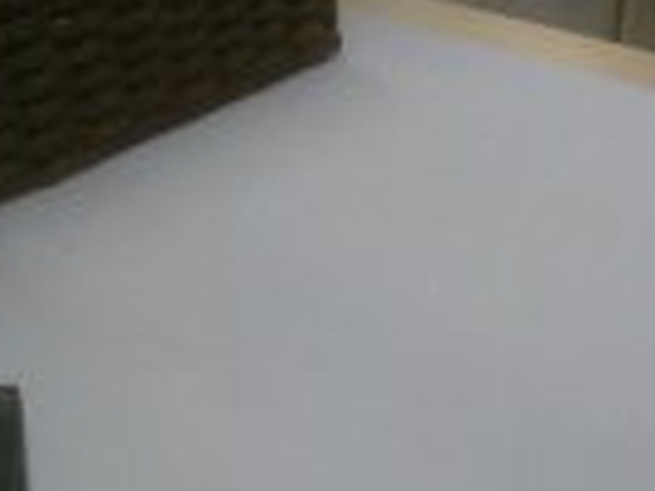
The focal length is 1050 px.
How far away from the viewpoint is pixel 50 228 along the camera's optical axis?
0.405 m

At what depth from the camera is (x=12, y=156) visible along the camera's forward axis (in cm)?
42.2

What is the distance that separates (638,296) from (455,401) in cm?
8.6

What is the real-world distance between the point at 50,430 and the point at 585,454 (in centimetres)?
15.2

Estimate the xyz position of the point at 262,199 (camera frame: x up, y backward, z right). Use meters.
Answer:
(0.017, -0.420, -0.026)

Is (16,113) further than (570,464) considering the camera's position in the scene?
Yes

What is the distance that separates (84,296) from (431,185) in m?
0.146

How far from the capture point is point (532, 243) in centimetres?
38.4

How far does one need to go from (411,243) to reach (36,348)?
139 millimetres

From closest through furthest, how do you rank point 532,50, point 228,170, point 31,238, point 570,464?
point 570,464 → point 31,238 → point 228,170 → point 532,50

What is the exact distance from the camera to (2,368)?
0.328 m

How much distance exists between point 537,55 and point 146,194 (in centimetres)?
26.4

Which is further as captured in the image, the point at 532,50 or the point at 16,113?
the point at 532,50

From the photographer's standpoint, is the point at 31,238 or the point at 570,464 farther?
the point at 31,238

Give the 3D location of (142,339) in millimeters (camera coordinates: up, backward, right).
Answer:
(-31, -339, -60)

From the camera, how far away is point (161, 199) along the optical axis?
1.387 feet

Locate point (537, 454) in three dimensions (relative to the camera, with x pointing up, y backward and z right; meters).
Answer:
(-0.058, -0.284, 0.058)

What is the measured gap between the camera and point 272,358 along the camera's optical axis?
32.8cm

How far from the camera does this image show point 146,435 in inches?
11.71

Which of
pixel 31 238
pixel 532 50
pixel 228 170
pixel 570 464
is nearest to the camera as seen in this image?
pixel 570 464

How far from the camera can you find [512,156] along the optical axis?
1.466 feet

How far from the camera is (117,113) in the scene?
455 millimetres

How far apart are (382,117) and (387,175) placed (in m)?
0.056
